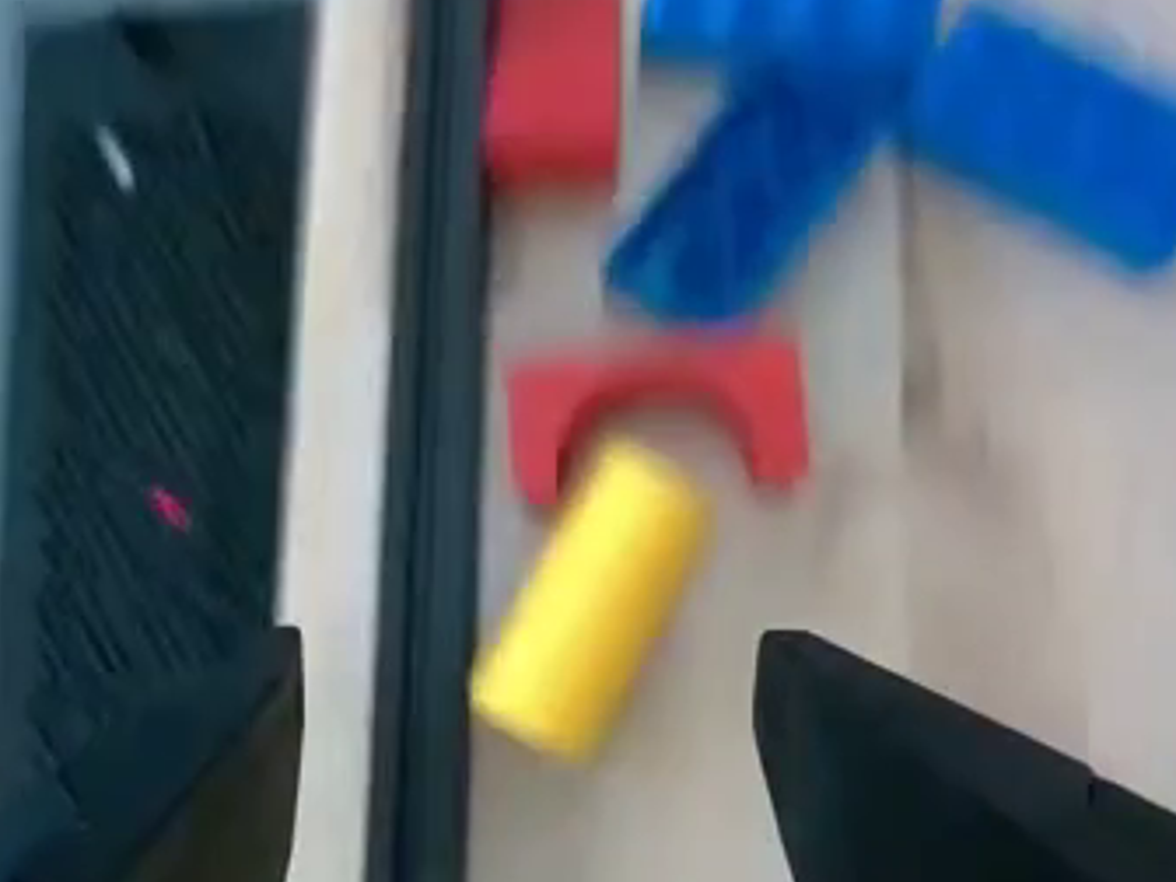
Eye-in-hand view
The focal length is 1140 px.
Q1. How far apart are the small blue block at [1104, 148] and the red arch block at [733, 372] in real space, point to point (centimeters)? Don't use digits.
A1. Nine centimetres

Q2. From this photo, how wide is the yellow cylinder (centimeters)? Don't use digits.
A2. Three centimetres

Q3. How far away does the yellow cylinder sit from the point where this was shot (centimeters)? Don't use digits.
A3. Twenty-three centimetres

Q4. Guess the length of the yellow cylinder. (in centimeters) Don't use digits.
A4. Six centimetres

